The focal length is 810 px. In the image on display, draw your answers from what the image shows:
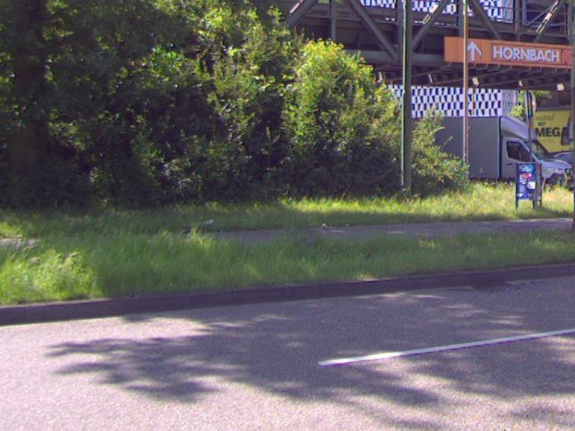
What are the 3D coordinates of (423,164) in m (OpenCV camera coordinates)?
(3.81, -1.35, 22.51)

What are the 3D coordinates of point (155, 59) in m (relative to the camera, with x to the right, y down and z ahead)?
(-3.58, -4.20, 23.32)

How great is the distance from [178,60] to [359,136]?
17.0 ft

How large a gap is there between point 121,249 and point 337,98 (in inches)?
645

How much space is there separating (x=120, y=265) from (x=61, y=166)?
11.4m

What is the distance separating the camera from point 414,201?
1985cm

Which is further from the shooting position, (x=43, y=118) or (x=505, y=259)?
(x=43, y=118)

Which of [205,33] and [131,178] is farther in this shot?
[205,33]

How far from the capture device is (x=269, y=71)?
23.8 meters

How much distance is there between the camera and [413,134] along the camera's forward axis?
2530 centimetres

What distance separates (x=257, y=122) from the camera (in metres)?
23.2

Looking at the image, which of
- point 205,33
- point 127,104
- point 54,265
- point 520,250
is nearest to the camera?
point 54,265

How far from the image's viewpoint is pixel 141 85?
20.9 meters

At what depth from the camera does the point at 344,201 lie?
20.1 metres

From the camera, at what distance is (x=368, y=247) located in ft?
41.4

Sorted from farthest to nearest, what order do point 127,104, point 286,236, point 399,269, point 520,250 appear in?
point 127,104, point 286,236, point 520,250, point 399,269

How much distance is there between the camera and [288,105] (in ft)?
75.7

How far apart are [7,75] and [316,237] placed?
10378 mm

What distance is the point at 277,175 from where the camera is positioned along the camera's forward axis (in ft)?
72.3

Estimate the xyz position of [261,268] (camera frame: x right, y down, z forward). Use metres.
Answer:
(-0.27, 0.60, 10.08)

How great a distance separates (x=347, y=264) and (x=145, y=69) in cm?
1303

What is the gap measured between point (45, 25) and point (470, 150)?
16.0 m
